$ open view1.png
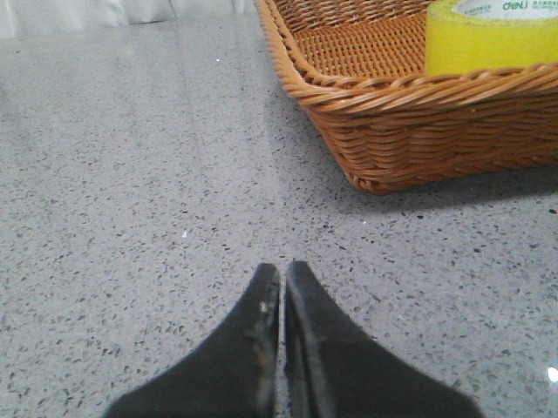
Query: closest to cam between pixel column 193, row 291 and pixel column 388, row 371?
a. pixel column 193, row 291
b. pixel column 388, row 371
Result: b.
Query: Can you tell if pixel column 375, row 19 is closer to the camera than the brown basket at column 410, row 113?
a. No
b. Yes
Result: a.
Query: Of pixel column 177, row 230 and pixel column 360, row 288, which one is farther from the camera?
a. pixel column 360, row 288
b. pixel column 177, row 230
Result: b.
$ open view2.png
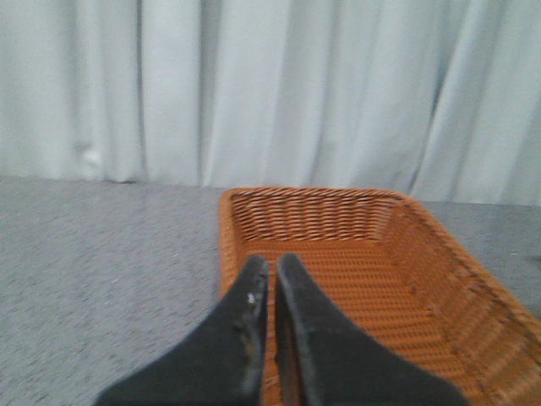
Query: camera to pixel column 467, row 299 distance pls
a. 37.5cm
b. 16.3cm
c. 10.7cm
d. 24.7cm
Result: a.
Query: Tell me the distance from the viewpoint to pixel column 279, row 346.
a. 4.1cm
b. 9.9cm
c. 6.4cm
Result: b.
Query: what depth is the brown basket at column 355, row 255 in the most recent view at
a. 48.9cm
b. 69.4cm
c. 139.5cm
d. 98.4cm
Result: a.
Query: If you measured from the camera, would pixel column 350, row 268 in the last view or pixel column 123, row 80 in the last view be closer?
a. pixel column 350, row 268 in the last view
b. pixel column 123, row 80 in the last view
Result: a.
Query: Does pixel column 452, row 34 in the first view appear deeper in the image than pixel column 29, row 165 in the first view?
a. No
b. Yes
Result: a.
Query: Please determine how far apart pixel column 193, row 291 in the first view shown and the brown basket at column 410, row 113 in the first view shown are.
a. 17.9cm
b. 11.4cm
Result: b.
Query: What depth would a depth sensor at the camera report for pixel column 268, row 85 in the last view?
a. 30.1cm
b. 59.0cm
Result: b.
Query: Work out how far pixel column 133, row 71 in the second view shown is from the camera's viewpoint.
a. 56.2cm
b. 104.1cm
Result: a.
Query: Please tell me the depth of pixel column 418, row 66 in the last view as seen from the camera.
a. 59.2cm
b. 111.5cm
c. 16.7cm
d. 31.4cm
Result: a.
